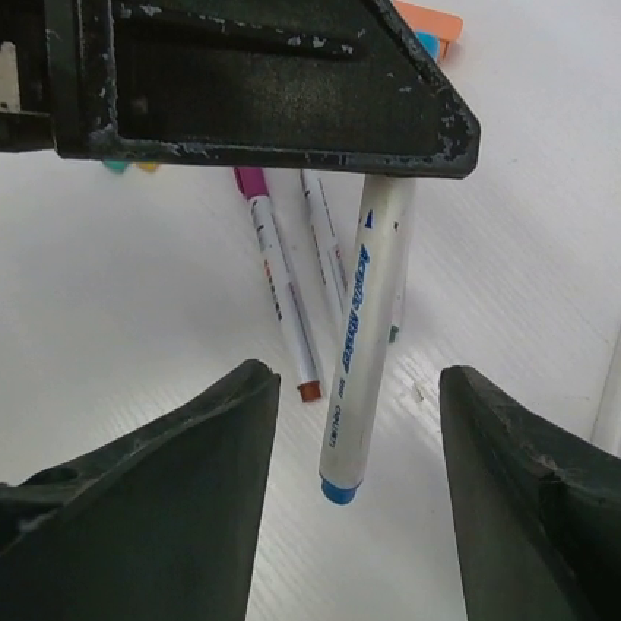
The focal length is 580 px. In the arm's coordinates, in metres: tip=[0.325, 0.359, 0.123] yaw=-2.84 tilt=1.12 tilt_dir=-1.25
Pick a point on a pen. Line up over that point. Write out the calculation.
Pen: pixel (250, 181)
Spot straight below the gripper: (357, 378)
Offset right in the picture ≈ -0.056 m
Offset up in the picture ≈ 0.105 m
Picture right, in the arm's axes = (cos(yaw), sin(yaw)) = (cos(-2.84), sin(-2.84)) = (-0.955, -0.297)
Picture up, in the arm's axes = (-sin(yaw), cos(yaw)) = (0.297, -0.955)
Move = offset right · picture right + offset up · picture up = -0.056 · (-0.955, -0.297) + 0.105 · (0.297, -0.955) = (0.085, -0.084) m
Target = tip + move = (0.325, 0.359) + (0.085, -0.084) = (0.410, 0.275) m
Length of the move = √(0.085² + (-0.084)²) = 0.120 m
Lined up to begin with (within 0.02 m)? 0.120 ≥ 0.02, so no
